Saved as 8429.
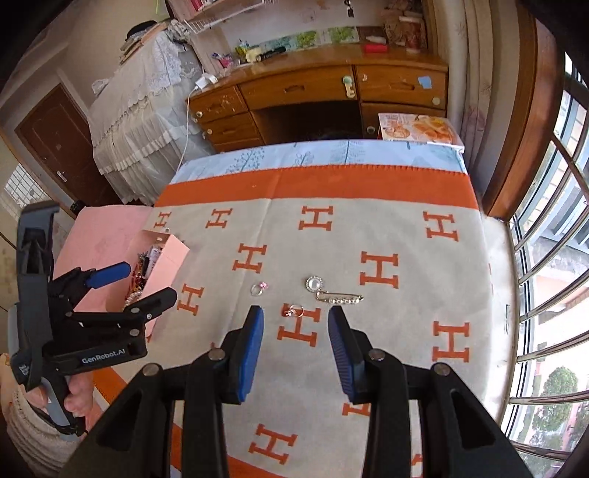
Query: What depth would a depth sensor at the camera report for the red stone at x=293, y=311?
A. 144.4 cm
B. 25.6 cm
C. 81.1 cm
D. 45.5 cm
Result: B. 25.6 cm
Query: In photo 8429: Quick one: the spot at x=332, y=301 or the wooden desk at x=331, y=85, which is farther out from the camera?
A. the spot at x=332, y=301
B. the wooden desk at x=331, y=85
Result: B. the wooden desk at x=331, y=85
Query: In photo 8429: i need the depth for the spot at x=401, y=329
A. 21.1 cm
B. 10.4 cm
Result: A. 21.1 cm
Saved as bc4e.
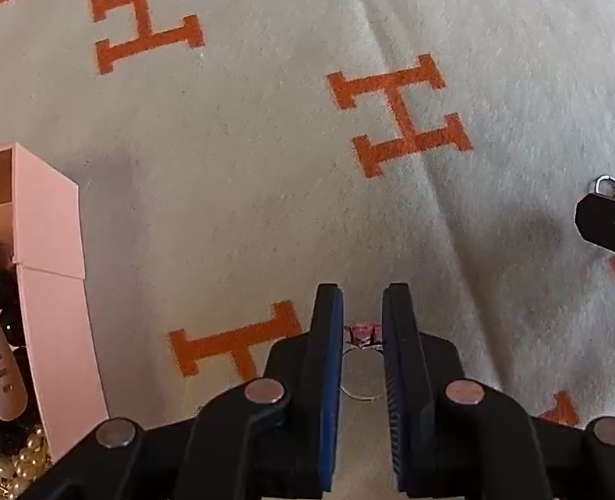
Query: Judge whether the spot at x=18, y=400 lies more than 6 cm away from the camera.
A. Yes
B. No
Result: A. Yes
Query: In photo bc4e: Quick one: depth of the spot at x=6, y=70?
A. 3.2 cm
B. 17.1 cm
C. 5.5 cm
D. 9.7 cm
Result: B. 17.1 cm
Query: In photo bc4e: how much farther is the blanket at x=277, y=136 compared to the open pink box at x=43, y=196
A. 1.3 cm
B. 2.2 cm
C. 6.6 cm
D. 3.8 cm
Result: D. 3.8 cm
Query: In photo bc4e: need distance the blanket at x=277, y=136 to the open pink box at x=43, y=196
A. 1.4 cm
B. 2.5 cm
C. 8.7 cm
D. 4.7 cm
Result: C. 8.7 cm
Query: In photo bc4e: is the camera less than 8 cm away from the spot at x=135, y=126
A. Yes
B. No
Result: B. No
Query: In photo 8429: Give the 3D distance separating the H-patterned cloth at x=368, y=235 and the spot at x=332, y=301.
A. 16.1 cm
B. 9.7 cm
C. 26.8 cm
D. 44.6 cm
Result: B. 9.7 cm
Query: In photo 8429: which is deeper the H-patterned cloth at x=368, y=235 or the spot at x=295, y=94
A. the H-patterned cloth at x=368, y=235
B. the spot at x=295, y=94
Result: B. the spot at x=295, y=94
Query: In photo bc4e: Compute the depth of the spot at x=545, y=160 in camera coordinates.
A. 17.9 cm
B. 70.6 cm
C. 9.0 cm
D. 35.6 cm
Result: A. 17.9 cm
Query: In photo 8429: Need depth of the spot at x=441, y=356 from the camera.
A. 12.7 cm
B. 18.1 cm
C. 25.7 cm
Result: B. 18.1 cm
